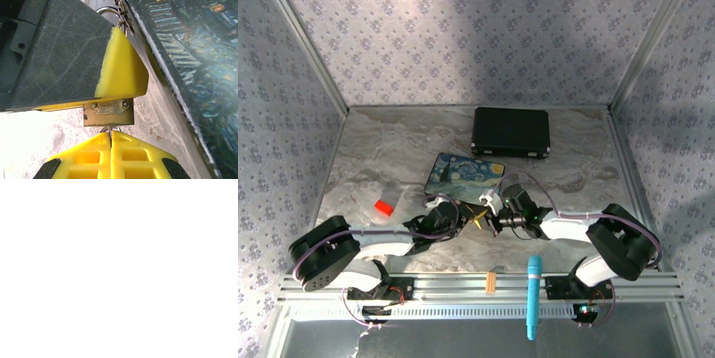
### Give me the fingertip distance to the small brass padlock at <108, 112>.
1.6 centimeters.

